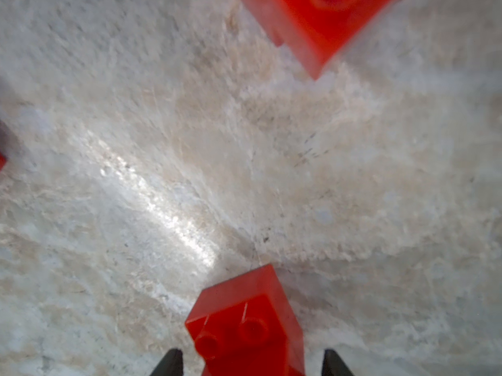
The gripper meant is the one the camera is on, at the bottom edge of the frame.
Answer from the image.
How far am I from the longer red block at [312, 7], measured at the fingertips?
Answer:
roughly 4 inches
